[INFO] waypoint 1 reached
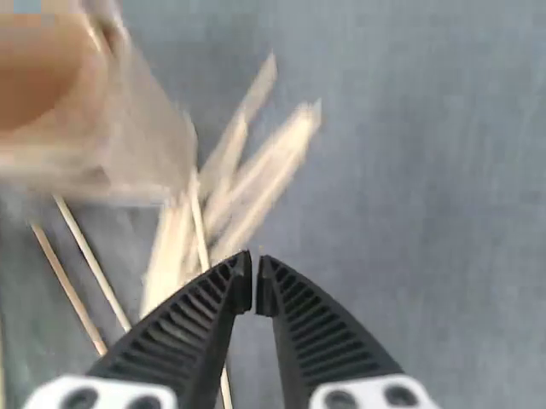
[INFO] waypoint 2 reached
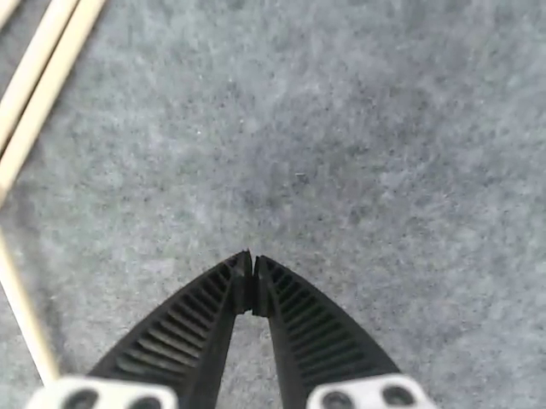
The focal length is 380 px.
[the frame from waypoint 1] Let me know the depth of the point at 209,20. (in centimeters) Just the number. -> 33.2
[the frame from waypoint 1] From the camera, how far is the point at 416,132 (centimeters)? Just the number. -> 31.5
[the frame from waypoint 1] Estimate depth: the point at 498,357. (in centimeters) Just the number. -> 29.4
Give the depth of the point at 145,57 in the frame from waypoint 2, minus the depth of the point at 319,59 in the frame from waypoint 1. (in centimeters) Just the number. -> -19.8
